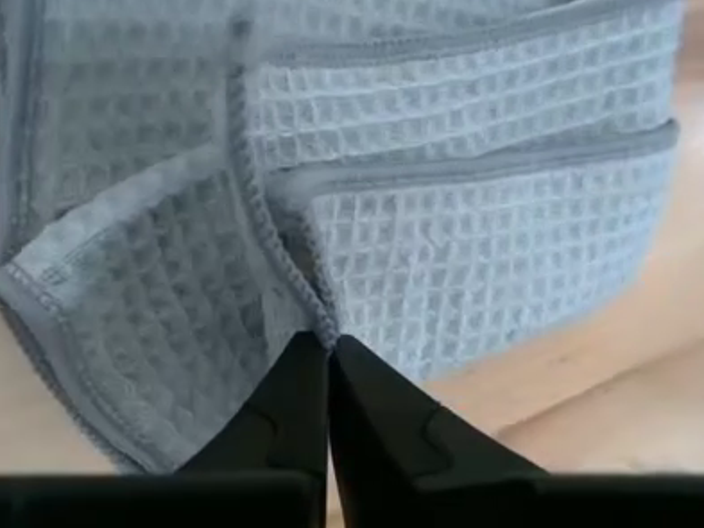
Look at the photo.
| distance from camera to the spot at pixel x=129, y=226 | 117 millimeters. |
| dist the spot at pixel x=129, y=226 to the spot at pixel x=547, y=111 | 123 millimeters. |
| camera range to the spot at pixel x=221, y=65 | 127 millimeters. |
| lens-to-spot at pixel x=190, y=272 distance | 125 millimeters. |
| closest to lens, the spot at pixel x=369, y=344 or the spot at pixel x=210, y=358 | The spot at pixel x=210, y=358. |
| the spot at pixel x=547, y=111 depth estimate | 176 millimeters. |
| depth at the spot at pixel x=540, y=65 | 170 millimeters. |
